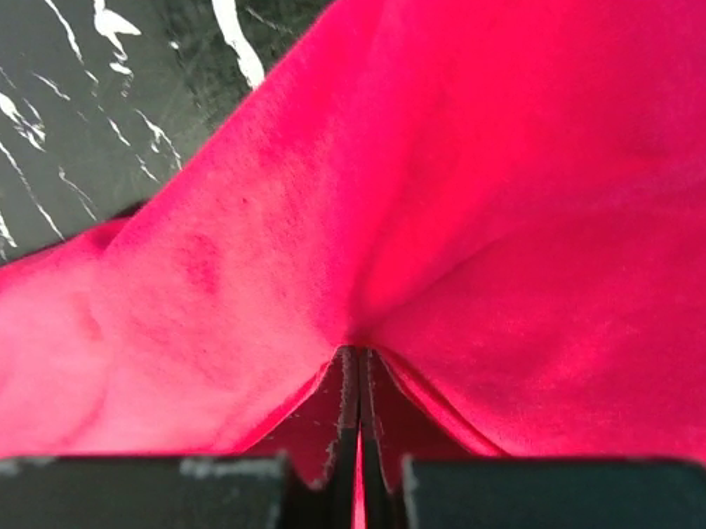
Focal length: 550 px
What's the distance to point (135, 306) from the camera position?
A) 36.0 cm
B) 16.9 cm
B) 16.9 cm
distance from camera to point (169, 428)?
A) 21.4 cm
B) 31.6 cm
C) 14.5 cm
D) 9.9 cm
A) 21.4 cm
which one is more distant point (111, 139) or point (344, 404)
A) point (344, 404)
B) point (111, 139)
B) point (111, 139)
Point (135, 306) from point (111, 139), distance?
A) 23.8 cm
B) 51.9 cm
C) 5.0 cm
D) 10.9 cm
C) 5.0 cm
